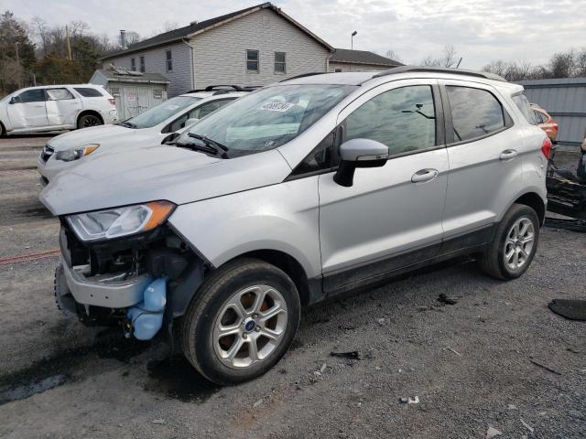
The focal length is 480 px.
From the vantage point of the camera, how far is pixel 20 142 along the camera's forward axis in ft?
53.8

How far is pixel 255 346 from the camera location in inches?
116

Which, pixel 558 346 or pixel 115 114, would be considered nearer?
pixel 558 346

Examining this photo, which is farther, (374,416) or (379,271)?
(379,271)

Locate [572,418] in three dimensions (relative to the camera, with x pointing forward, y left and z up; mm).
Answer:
(2629, -1547, -1101)

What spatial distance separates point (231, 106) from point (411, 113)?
1.52m

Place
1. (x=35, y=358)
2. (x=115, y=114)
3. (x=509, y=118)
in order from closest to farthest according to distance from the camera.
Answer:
1. (x=35, y=358)
2. (x=509, y=118)
3. (x=115, y=114)

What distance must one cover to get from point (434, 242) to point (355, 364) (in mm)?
1185

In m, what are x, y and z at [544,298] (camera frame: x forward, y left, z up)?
(4.21, -2.23, -0.70)

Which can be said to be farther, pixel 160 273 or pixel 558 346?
pixel 558 346

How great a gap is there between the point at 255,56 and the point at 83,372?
2841 centimetres

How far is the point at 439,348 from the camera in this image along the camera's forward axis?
11.0 ft

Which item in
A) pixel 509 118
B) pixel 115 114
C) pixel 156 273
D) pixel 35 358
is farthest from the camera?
pixel 115 114

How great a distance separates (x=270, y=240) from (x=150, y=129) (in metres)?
5.07

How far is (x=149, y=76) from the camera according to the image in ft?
92.9

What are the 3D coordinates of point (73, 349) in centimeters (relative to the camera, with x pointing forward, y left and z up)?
(333, 154, -91)

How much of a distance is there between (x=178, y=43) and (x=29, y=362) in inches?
1090

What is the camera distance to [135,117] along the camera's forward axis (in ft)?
26.9

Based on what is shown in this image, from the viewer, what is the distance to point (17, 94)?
55.3 feet

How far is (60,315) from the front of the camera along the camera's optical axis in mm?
3799

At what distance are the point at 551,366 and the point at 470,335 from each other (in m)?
0.57

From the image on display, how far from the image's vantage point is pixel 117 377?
9.93 feet

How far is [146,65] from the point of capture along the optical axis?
32.2 m
